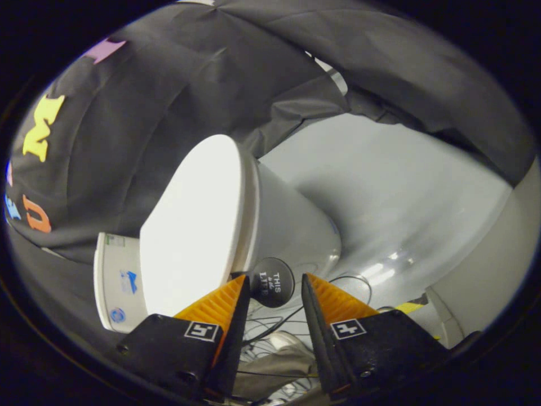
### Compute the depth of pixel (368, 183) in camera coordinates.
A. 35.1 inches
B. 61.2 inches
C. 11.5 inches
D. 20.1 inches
D

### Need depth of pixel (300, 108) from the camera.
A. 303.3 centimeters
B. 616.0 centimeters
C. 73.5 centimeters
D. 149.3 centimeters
C

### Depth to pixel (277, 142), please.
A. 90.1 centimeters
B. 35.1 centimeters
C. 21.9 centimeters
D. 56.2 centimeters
A

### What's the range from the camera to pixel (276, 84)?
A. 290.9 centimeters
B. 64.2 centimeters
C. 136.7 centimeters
B

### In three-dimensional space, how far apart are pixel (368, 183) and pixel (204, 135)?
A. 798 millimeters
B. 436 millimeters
A

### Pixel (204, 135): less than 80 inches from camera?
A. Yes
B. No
A

